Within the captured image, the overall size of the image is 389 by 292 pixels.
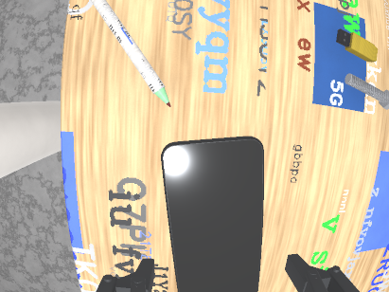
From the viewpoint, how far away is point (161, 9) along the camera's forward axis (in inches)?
6.61

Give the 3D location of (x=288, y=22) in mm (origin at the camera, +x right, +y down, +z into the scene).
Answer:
(75, -99, 173)

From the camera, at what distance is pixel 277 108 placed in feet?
0.607

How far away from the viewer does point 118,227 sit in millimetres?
196

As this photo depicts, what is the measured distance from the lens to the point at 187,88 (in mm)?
179

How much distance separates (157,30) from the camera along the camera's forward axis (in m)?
0.171

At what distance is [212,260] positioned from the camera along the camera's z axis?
0.196 metres

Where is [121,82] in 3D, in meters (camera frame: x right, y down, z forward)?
(-0.054, -0.048, 0.176)

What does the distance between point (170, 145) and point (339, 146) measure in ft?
0.476

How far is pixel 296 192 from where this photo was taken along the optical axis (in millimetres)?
198

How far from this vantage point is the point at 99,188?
18.9 centimetres

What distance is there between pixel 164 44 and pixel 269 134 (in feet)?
0.344

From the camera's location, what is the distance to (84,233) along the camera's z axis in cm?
19.6

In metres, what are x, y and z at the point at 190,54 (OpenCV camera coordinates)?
(-0.002, -0.067, 0.175)
